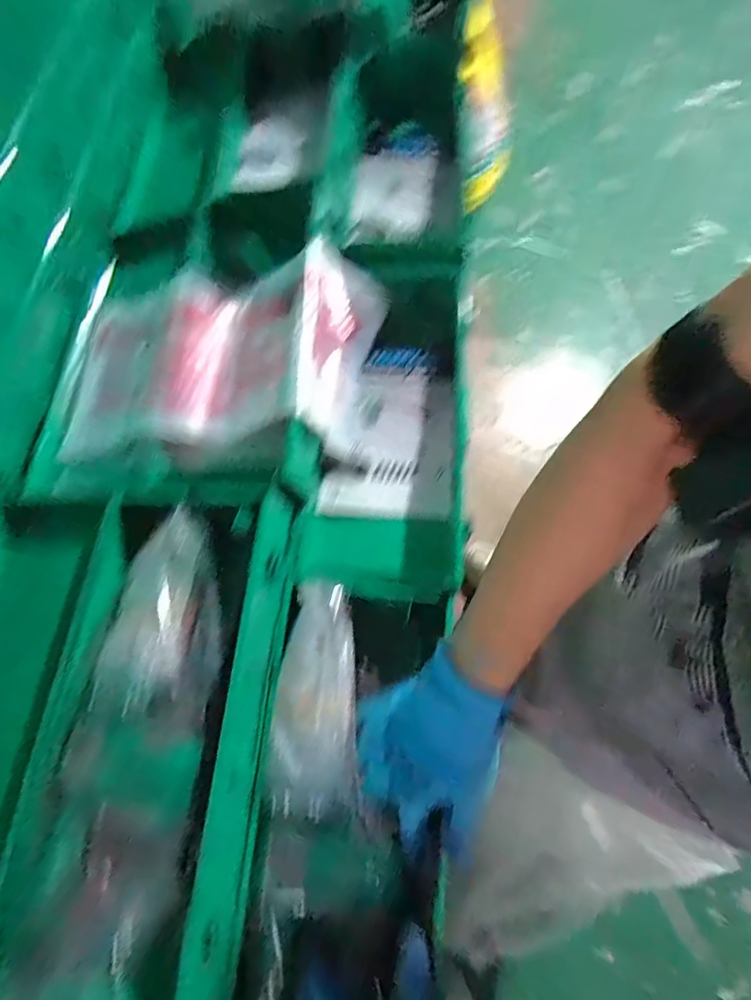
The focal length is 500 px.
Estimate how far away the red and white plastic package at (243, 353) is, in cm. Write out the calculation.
Edges: (81, 357), (373, 341)
True size ≈ 30.7 cm
Size in pixels = √((373 - 81)² + (357 - 341)²) = 292 px
Distance = focal length · true size / size in pixels = 500 · 30.7 / 292 = 52.6 cm
